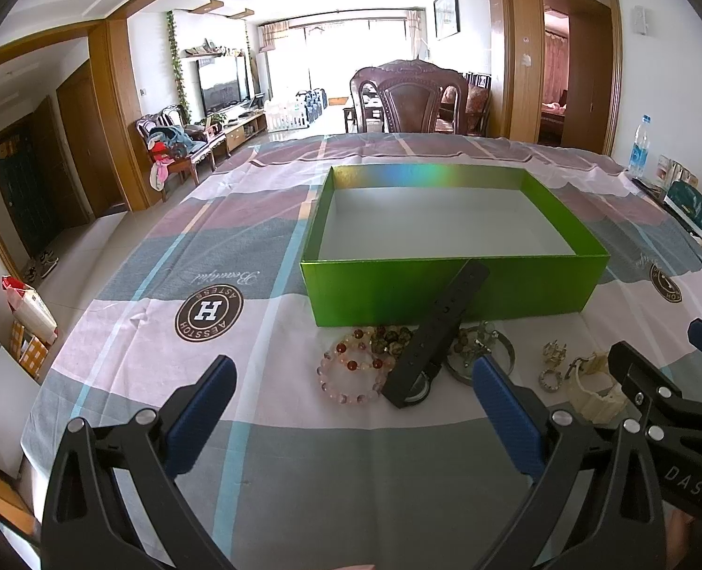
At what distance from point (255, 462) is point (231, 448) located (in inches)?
0.88

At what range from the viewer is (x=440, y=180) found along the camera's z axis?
0.356m

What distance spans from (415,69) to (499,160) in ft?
1.958

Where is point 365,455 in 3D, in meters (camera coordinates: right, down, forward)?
(0.009, 0.114, 0.169)

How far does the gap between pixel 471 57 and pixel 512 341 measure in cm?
348.6

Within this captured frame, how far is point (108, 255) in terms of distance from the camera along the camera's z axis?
1.943 m

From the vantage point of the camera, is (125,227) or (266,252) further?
(125,227)

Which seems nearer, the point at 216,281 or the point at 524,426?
the point at 524,426

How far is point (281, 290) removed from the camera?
29.4cm

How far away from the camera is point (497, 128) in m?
1.968

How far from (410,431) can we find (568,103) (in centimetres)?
372.0

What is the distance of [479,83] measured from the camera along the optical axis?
2.138m

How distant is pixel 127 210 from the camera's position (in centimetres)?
263.0

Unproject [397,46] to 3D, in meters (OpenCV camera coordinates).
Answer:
(0.889, -4.602, 4.126)

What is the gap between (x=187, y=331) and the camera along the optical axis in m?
0.260

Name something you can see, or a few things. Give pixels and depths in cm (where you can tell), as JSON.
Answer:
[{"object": "checked cloth", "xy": [306, 469], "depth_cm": 16.3}, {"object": "metal bangle", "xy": [512, 353]}, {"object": "pink bead bracelet", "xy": [353, 376]}, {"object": "charm", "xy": [553, 364], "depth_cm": 19.7}, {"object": "empty green box", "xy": [376, 291], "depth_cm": 22.0}, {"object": "cream watch", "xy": [592, 389]}]

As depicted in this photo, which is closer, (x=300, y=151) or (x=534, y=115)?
(x=300, y=151)

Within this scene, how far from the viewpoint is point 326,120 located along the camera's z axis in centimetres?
431.8
